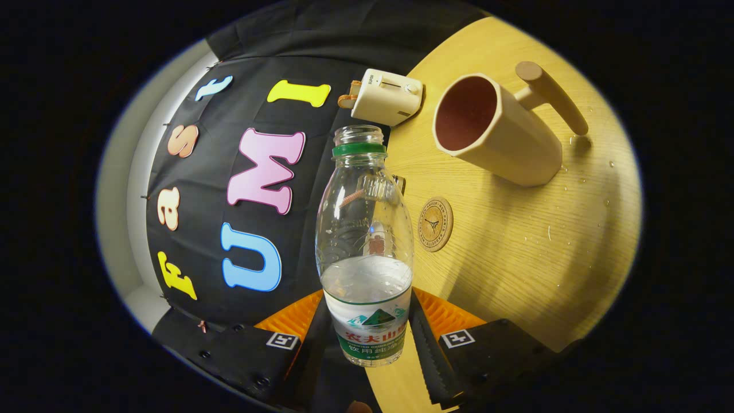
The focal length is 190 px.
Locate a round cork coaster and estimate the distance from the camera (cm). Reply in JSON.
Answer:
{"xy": [434, 223], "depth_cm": 31.2}

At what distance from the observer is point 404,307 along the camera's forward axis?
104mm

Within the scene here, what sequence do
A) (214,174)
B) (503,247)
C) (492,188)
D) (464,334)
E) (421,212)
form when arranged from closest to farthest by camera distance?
(464,334) → (503,247) → (492,188) → (421,212) → (214,174)

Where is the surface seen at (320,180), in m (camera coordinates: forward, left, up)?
(0.666, 0.193, 0.143)

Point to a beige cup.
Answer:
(496,131)

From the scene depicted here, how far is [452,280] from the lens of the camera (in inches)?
9.43

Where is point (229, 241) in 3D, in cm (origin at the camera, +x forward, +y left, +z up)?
(59.6, 58.1, -12.6)

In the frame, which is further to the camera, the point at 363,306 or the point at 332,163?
the point at 332,163

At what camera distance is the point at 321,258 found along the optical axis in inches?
3.98

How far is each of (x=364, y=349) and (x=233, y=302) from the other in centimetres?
90.8

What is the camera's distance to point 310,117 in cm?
64.7

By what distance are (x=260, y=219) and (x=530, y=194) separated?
76.4cm

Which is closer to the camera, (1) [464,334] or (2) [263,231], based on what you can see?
(1) [464,334]

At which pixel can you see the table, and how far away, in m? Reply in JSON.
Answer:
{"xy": [516, 258], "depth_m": 0.155}

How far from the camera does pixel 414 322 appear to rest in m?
0.100

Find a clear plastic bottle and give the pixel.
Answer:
[365, 247]

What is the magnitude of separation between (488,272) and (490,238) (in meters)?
0.048

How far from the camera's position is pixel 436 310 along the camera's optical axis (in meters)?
0.102

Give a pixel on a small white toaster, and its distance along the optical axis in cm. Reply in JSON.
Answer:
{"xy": [386, 96], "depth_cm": 36.2}

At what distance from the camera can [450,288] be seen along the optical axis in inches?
9.31

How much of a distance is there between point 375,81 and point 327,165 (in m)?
0.401

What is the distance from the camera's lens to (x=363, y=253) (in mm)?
95
